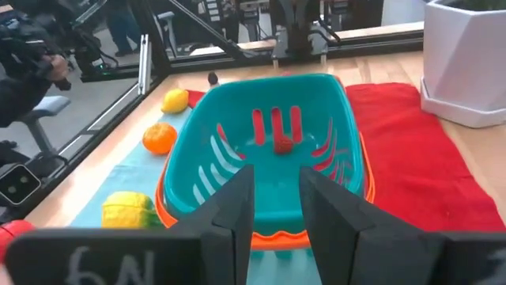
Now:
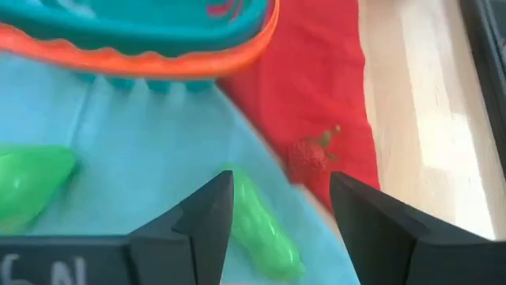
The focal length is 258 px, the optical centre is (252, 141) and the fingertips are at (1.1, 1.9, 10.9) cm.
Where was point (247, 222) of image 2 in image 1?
out of view
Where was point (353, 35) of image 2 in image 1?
[467, 177]
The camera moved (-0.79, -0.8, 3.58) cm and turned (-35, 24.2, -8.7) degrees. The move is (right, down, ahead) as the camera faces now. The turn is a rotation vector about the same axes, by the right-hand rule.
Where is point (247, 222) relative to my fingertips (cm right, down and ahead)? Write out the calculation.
Same point in image 1: out of view, so can't triangulate
Depth by eye ≈ 17.3 cm
Right of the camera = (x - centre x) * depth / focal length = (247 - 252) * 17.3 / 258 = -0.3 cm
Down from the camera = (y - centre y) * depth / focal length = (222 - 141) * 17.3 / 258 = 5.4 cm
From the fingertips = (right, down, depth) - fingertips = (-0.3, 5.4, 17.3) - (1.1, 1.9, 10.9) = (-1.4, 3.5, 6.4) cm
Between the fingers? no
